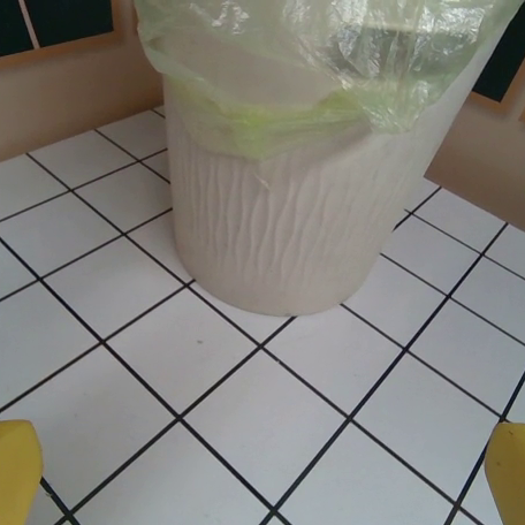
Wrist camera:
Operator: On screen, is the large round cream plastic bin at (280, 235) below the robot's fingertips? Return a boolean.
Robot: False.
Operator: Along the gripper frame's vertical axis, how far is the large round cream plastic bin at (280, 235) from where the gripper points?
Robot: Down: 0.055 meters.
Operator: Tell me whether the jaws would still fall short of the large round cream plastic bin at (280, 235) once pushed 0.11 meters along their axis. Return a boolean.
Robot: True
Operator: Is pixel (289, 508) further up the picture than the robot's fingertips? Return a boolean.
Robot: False.
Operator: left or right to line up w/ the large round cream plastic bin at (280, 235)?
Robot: Right.
